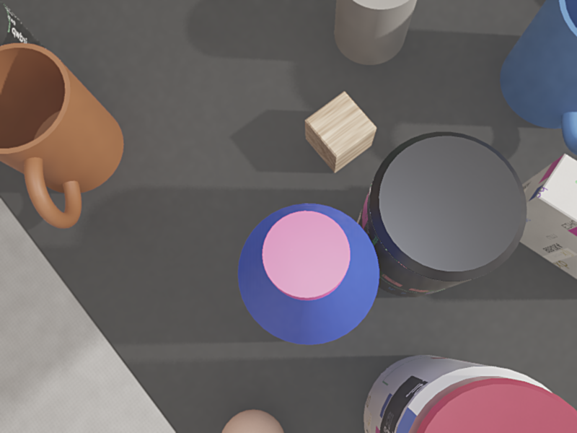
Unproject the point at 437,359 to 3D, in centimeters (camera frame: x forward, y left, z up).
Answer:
(27.0, -8.1, -7.7)

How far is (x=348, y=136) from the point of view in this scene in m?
0.33

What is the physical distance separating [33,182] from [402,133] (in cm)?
24.4

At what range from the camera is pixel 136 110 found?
1.231 ft

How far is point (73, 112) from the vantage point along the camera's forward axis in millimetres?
294

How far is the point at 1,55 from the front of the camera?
30.2 centimetres

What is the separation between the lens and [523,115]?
35.5 centimetres

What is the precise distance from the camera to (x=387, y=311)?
0.33 m

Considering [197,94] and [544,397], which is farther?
[197,94]

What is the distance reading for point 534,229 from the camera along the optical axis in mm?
309

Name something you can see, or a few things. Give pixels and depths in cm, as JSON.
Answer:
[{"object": "bottle", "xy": [308, 273], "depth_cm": 17.0}, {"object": "cube", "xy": [339, 131], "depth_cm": 32.7}]

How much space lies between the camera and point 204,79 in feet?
1.24

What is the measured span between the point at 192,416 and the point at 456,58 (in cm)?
31.3

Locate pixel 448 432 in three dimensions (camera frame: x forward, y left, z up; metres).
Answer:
(0.184, -0.059, -0.080)

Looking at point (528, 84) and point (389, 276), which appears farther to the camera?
point (528, 84)

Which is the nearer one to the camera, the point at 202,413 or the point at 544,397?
the point at 544,397

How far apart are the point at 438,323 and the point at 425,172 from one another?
13.3cm

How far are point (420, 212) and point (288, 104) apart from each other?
0.557ft
